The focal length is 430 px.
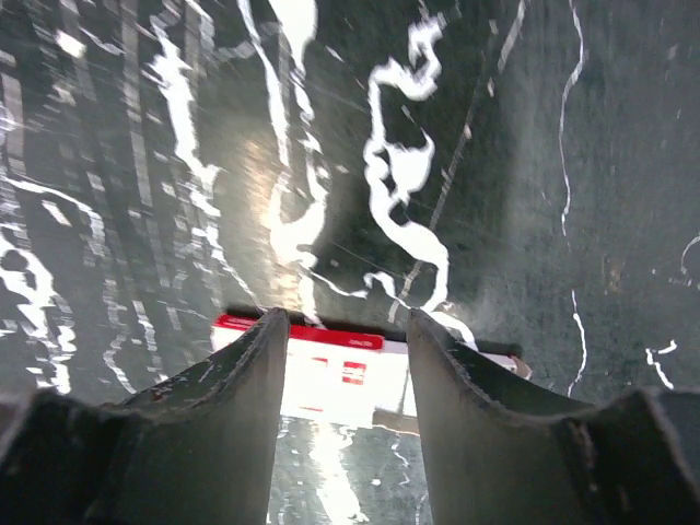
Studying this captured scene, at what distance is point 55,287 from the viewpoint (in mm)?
187

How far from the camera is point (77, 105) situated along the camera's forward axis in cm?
15.5

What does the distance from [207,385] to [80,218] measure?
128 mm

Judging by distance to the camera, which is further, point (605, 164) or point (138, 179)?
point (138, 179)

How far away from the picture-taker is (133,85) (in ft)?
0.490

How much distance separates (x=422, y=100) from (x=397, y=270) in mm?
61

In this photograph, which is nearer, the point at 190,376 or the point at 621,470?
the point at 621,470

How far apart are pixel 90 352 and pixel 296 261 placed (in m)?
0.114

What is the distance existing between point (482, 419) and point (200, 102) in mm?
137

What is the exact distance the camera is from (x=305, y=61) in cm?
13.9

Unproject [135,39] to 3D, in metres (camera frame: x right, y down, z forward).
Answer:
(-0.074, -0.077, 0.144)

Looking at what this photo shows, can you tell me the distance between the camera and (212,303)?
0.179 m

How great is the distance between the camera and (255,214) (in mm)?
161

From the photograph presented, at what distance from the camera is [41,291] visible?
0.619 ft

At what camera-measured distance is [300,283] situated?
0.170m

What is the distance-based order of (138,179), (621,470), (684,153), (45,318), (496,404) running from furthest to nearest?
1. (45,318)
2. (138,179)
3. (684,153)
4. (496,404)
5. (621,470)

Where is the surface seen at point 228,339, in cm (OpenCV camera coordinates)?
(-5.1, 2.9, 17.1)

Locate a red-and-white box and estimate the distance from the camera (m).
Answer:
[350, 366], 0.168 m
